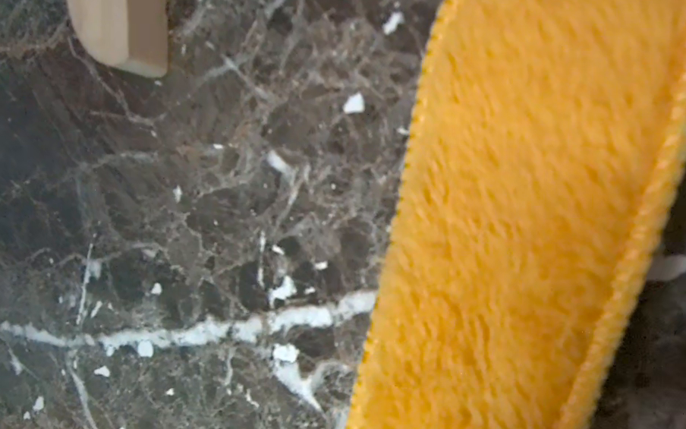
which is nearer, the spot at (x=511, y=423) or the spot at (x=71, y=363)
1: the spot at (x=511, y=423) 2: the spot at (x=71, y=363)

1

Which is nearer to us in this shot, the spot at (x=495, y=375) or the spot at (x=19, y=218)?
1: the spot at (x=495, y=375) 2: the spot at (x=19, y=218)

1

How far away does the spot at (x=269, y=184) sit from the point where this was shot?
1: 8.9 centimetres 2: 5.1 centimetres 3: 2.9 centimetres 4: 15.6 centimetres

4

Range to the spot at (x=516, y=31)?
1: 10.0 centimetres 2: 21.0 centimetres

1

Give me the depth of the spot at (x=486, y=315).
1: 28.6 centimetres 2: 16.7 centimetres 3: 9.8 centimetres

3

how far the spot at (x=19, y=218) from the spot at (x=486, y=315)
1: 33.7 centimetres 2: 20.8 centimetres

2

